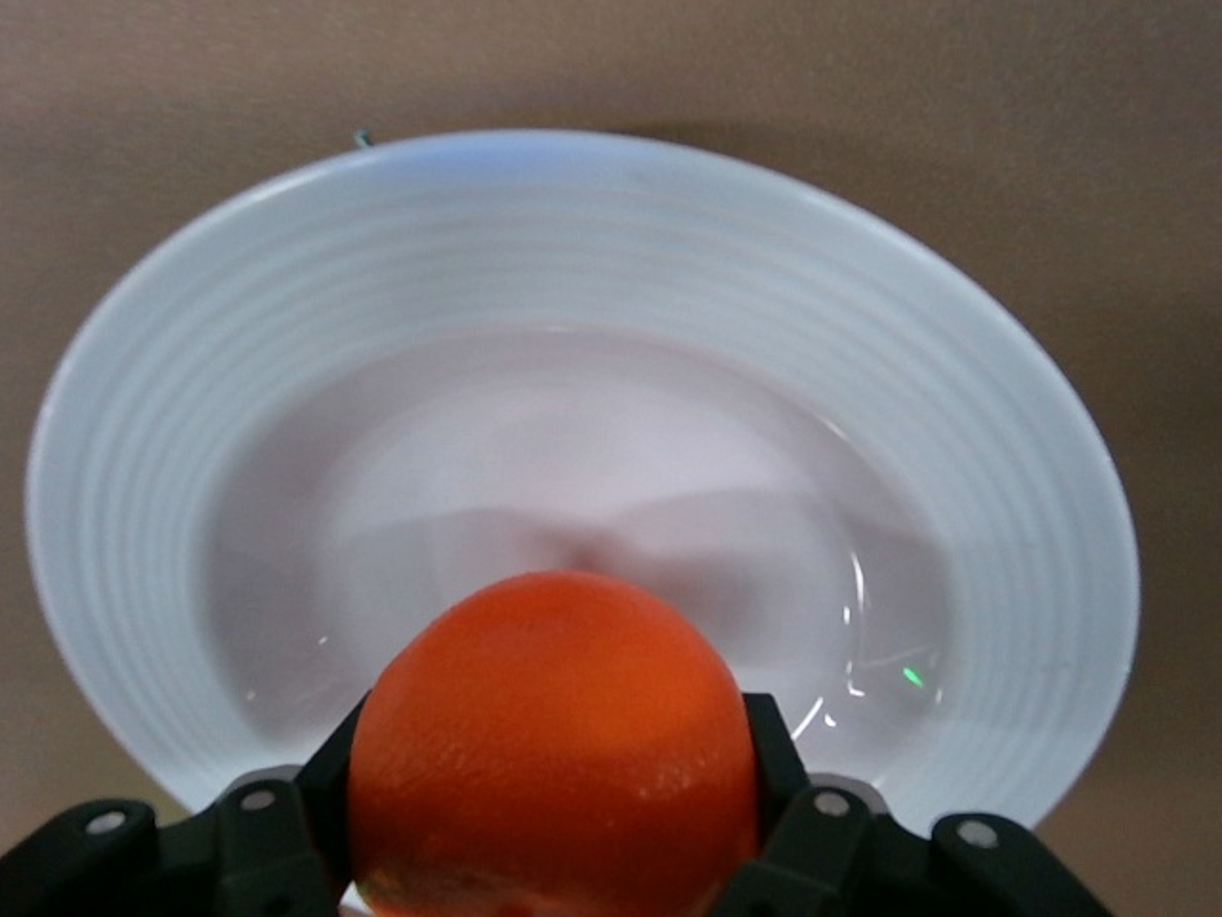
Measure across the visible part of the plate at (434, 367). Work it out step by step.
Physical span ≈ 19.0 cm
Edges: (32, 458), (1122, 493)
Apparent span = √((1122 − 32)² + (493 − 458)²) = 1091 px
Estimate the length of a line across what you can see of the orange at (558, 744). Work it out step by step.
Physical span ≈ 6.4 cm
Edges: (354, 744), (751, 744)
Apparent span = 751 − 354 = 397 px
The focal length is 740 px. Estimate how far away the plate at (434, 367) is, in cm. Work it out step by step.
Distance from the camera = focal length × physical span ÷ apparent span = 740 × 19.0 ÷ 1091 = 12.9 cm
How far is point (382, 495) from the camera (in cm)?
15.6
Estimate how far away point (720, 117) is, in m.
0.12
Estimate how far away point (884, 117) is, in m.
0.12
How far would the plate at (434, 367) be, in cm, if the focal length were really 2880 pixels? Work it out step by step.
Distance from the camera = focal length × physical span ÷ apparent span = 2880 × 19.0 ÷ 1091 = 50.2 cm
